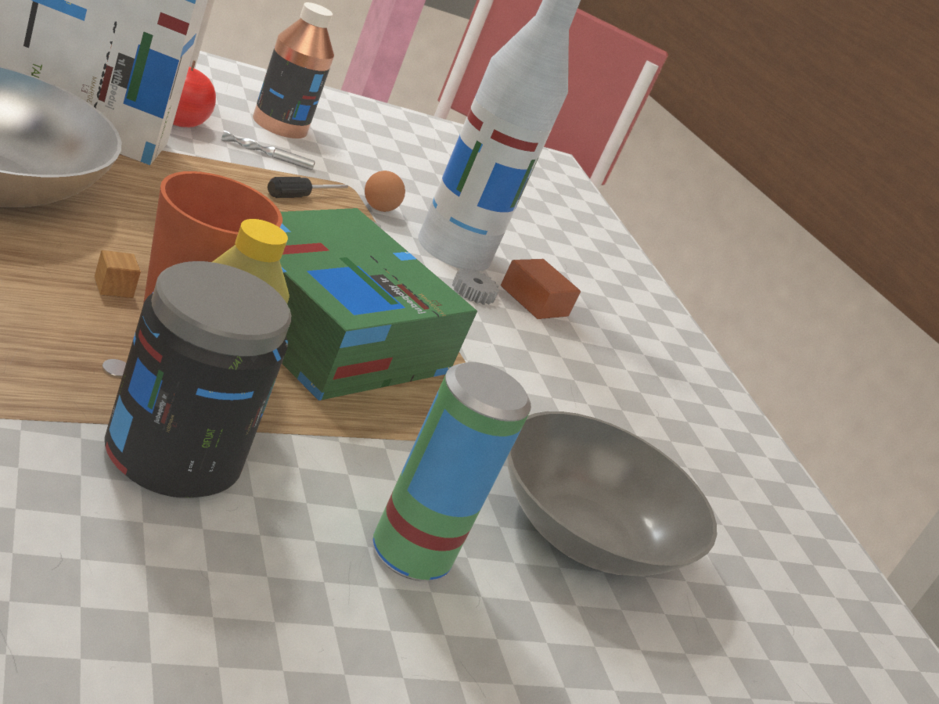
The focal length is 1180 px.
In this image, the depth of the block located at (540, 288) is roughly 108cm.
The image puts the surface at (900, 202) at a depth of 447cm.
Along the camera's viewing axis, the ball located at (384, 191) is 113cm out.
